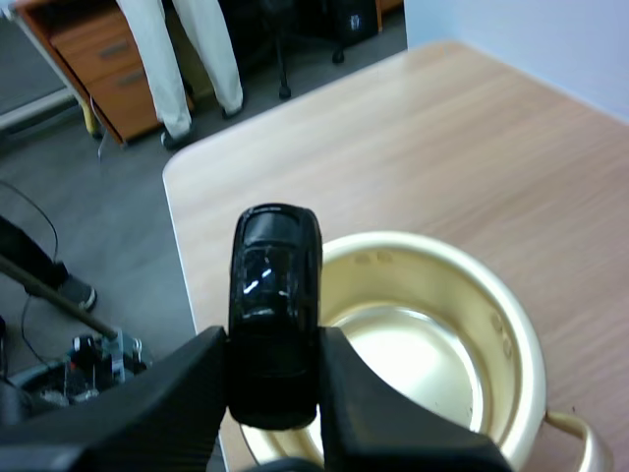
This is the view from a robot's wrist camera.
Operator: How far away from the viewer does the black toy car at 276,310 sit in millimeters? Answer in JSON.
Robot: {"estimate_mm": 107}
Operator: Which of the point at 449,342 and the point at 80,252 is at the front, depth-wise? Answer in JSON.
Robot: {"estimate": "point at 449,342"}
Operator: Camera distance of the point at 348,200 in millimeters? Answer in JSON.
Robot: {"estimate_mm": 381}
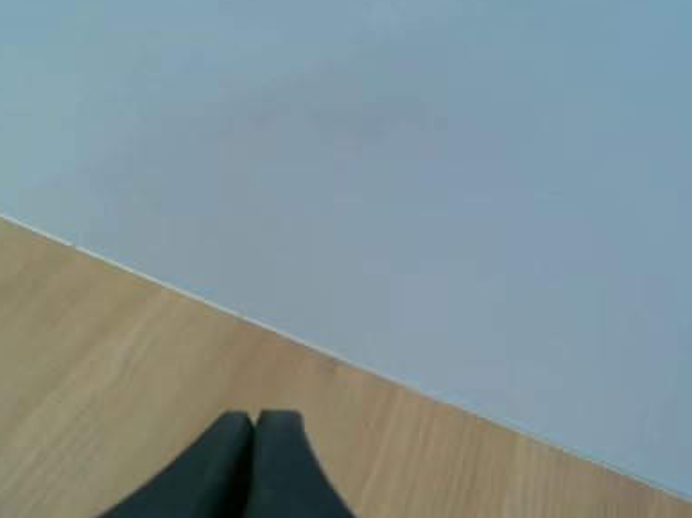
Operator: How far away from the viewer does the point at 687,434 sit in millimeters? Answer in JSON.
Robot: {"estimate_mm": 400}
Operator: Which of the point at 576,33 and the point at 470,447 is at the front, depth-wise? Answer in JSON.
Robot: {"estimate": "point at 576,33"}
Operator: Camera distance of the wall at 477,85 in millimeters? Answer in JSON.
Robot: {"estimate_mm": 329}
